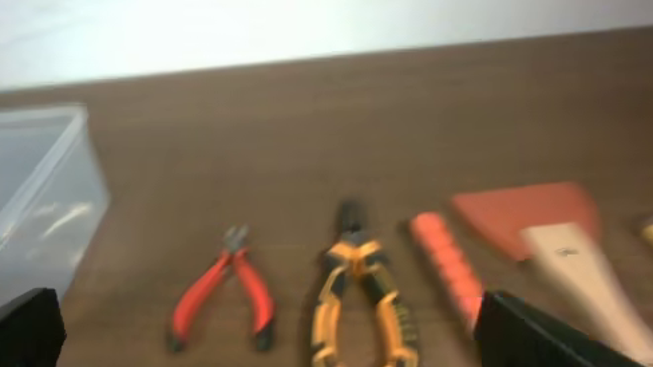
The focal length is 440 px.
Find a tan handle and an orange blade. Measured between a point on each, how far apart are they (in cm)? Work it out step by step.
Tan handle: at (569, 259), depth ≈ 27.7 cm
Orange blade: at (506, 210), depth ≈ 32.7 cm
Gap in the image plane ≈ 2.7 cm
Depth gap = 32.7 - 27.7 = 5.0 cm
Straight-line distance = √(gap in the image plane² + depth gap²) = √(2.7² + 5.0²) = 5.7 cm
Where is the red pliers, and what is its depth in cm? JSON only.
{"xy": [233, 255], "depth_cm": 33.4}
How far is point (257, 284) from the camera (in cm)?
30.3
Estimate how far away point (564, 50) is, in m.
0.537
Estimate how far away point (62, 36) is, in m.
0.645
